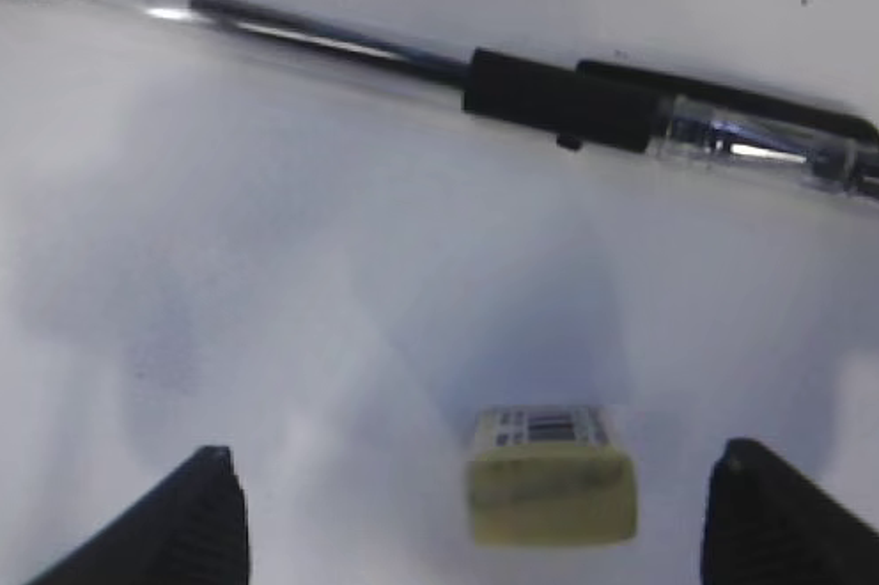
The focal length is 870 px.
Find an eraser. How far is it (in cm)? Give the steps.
Location: (555, 475)
Opposite edges: (464, 479), (635, 475)
Size in the image = √((635 − 464)² + (479 − 475)²) = 171 px
Real size ≈ 2.2 cm
Distance = focal length × real size ÷ size in the image = 870 × 2.2 ÷ 171 = 11.2 cm
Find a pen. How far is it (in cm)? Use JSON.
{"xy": [442, 66], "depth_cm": 14.1}
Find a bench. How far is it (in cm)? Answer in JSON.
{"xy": [264, 286], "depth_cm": 14.9}
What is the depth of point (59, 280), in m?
0.152
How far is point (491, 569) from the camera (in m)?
0.149
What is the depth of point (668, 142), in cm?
13.6
